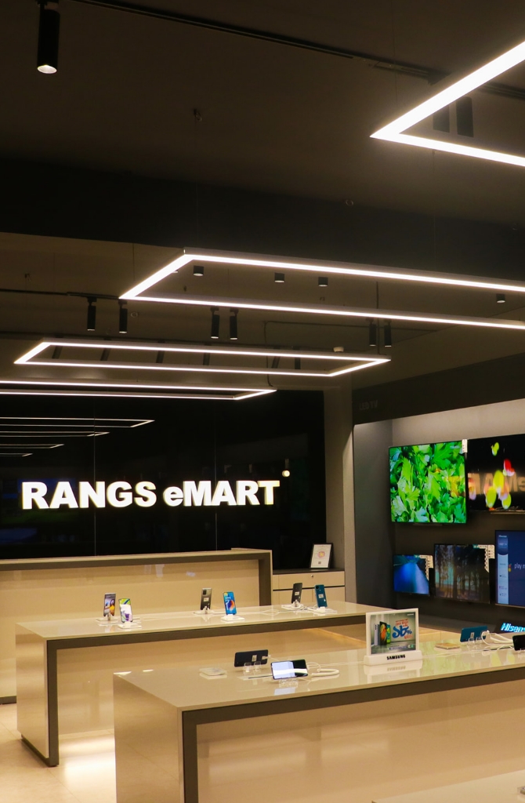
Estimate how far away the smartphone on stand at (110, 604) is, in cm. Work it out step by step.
Opposite edges: (110, 593), (108, 619)
Real size across the line of sight ≈ 20.5 cm
Size in the image = √((110 − 108)² + (619 − 593)²) = 26 px
Focal length ≈ 850 px
Depth = focal length × real size / size in the image = 850 × 20.5 / 26 = 670.2 cm
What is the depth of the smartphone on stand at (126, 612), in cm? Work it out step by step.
Opposite edges: (124, 598), (127, 623)
Real size across the line of sight ≈ 18.8 cm
Size in the image = √((127 − 124)² + (623 − 598)²) = 25 px
Depth = focal length × real size / size in the image = 850 × 18.8 / 25 = 639.2 cm
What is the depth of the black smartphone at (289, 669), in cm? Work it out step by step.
Opposite edges: (271, 671), (307, 667)
Real size across the line of sight ≈ 18.1 cm
Size in the image = √((307 − 271)² + (671 − 667)²) = 36 px
Depth = focal length × real size / size in the image = 850 × 18.1 / 36 = 427.4 cm
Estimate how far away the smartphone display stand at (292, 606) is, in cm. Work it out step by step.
Opposite edges: (281, 606), (306, 606)
Real size across the line of sight ≈ 20.4 cm
Size in the image = 306 − 281 = 25 px
Depth = focal length × real size / size in the image = 850 × 20.4 / 25 = 693.6 cm
